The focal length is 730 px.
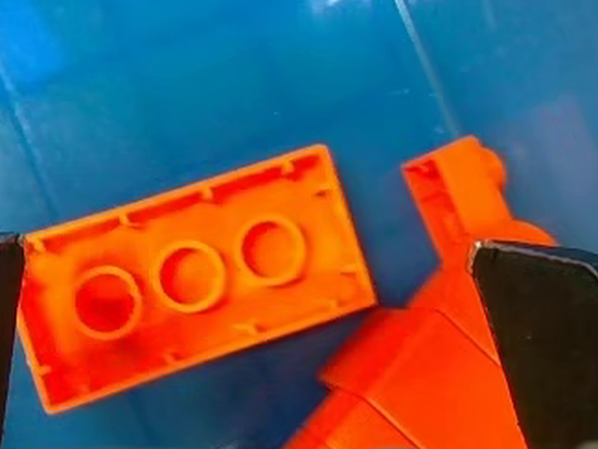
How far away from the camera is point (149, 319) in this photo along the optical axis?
0.124m

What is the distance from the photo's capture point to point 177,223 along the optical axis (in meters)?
0.129

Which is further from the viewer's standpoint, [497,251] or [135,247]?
[135,247]

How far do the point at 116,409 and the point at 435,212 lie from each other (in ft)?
0.233

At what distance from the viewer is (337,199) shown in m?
0.136

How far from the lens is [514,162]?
0.501ft

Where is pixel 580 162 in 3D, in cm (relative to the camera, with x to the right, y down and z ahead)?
(5.6, -1.2, 15.5)

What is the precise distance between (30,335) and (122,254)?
0.070 feet

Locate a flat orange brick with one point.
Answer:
(199, 278)

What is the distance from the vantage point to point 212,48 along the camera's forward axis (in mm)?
143

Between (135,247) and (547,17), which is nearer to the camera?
(135,247)

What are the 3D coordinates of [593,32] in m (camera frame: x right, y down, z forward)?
(0.060, -0.039, 0.159)

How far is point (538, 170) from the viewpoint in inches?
6.04

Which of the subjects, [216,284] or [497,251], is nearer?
[497,251]

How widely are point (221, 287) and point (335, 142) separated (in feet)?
0.129

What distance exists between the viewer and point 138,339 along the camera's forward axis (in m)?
0.123

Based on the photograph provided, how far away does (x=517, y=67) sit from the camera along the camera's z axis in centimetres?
15.6

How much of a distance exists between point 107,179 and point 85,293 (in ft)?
0.075
